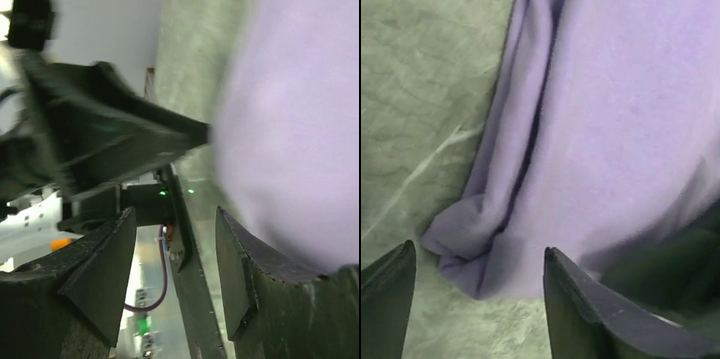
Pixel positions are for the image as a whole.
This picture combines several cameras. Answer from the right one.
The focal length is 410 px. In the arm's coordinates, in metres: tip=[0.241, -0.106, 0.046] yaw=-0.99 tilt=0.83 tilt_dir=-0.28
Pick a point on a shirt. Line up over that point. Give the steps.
Shirt: at (476, 255)
Spot straight below the gripper: (438, 229)
Offset right in the picture ≈ 0.015 m
Offset up in the picture ≈ -0.014 m
Picture right, in the arm's axes = (cos(yaw), sin(yaw)) = (cos(-0.99), sin(-0.99)) = (0.549, -0.836)
Picture up, in the arm's axes = (-sin(yaw), cos(yaw)) = (0.836, 0.549)
Move = offset right × picture right + offset up × picture up = 0.015 × (0.549, -0.836) + (-0.014) × (0.836, 0.549) = (-0.003, -0.020) m
New position = tip + move = (0.241, -0.106) + (-0.003, -0.020) = (0.238, -0.126) m
Length of the move = √((-0.003)² + (-0.020)²) = 0.02022 m
Lined up to begin with (within 0.02 m)? 0.02022 ≥ 0.02, so no
